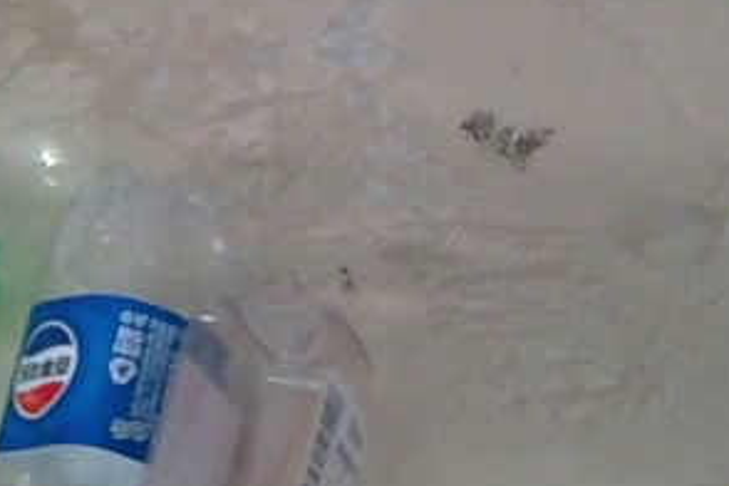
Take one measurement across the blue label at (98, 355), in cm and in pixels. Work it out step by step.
Real size ≈ 3.9 cm
Edges: (75, 442), (115, 296)
Size in pixels = √((115 − 75)² + (442 − 296)²) = 151 px
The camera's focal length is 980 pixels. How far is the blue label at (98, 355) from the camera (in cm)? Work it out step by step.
Distance from the camera = focal length × real size / size in pixels = 980 × 3.9 / 151 = 25.3 cm
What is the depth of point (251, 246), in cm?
33.6
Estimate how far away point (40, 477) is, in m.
0.25
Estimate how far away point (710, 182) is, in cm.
30.9
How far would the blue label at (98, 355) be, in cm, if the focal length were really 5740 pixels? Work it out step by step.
Distance from the camera = focal length × real size / size in pixels = 5740 × 3.9 / 151 = 148.3 cm
